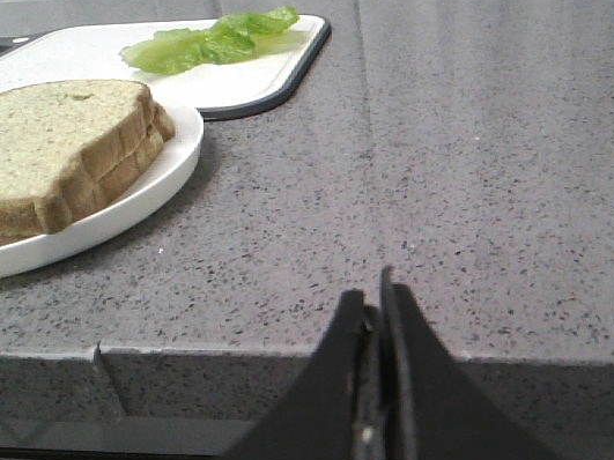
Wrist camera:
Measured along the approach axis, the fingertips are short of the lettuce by 0.372 metres.
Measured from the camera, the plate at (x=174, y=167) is 0.287 metres away.
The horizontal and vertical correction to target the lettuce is 0.163 metres left and 0.003 metres up.
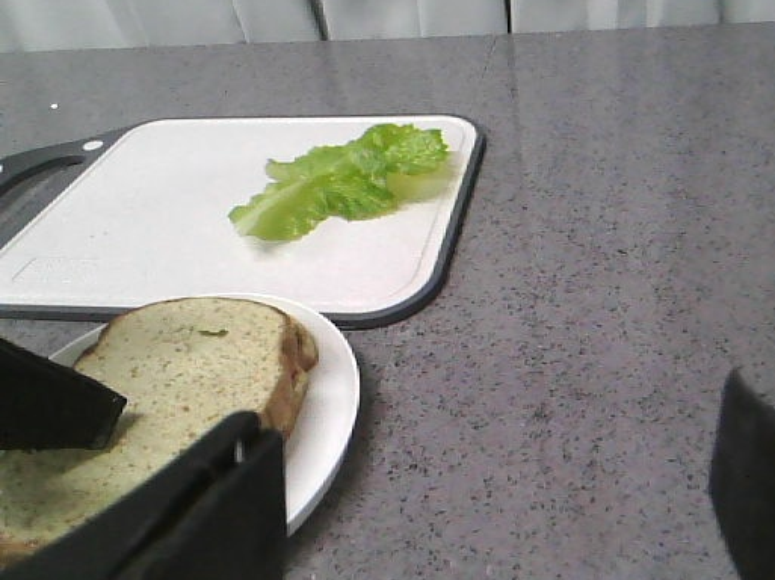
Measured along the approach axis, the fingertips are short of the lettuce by 0.388 metres.
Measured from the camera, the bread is 0.348 metres away.
